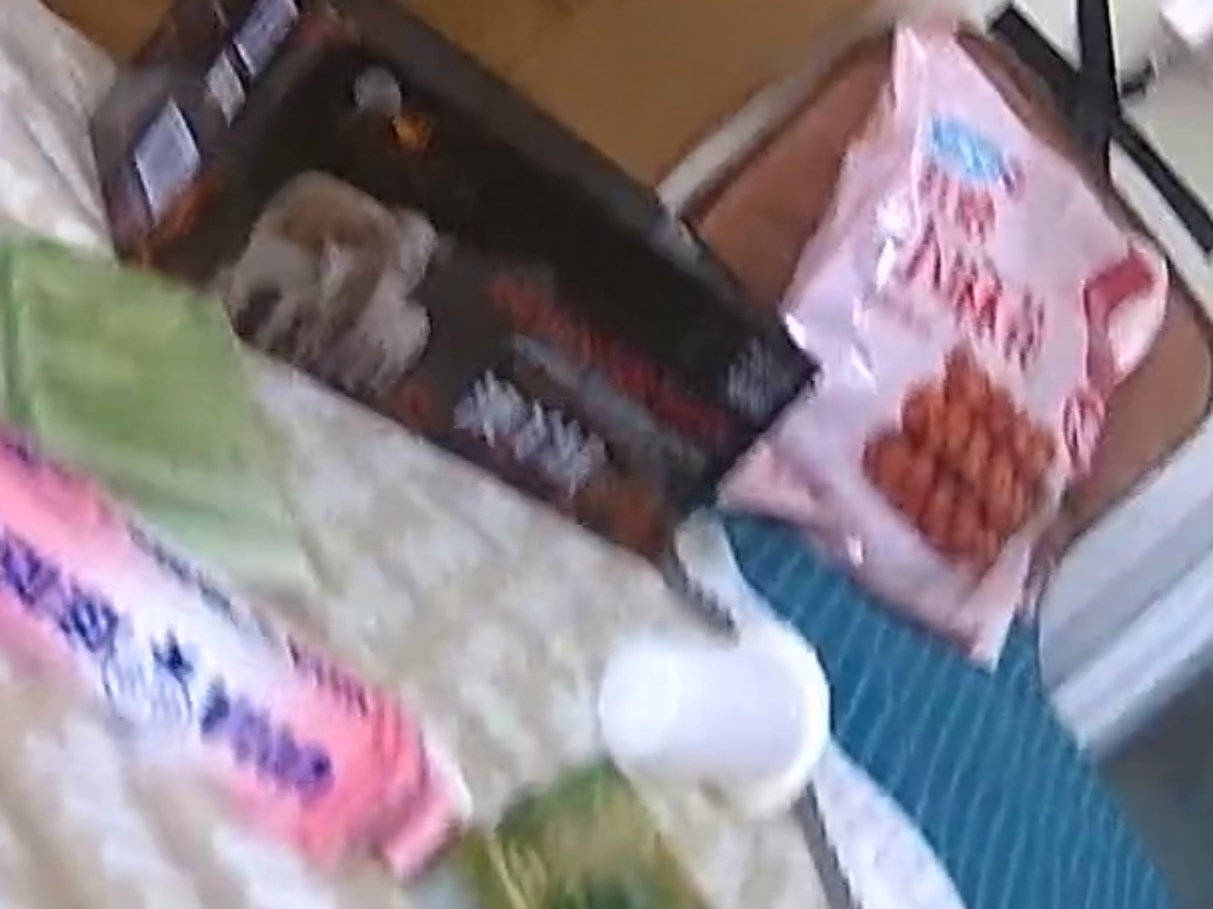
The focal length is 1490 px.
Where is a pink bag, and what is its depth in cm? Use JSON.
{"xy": [975, 335], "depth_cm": 59.6}
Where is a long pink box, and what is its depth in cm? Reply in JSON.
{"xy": [113, 605], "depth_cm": 22.5}
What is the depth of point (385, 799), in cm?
24.1
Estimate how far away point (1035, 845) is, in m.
0.550
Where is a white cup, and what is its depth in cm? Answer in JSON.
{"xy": [715, 709], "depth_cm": 35.4}
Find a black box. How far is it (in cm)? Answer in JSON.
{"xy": [455, 275], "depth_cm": 38.2}
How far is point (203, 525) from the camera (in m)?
0.262
